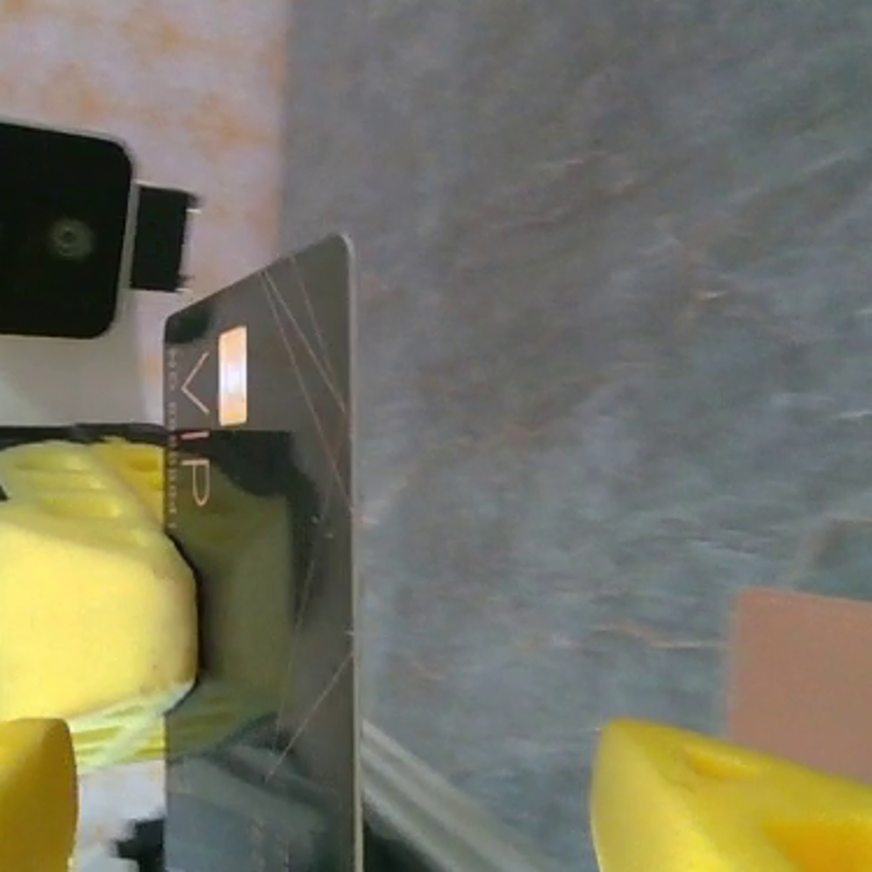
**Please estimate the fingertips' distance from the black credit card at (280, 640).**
14 mm

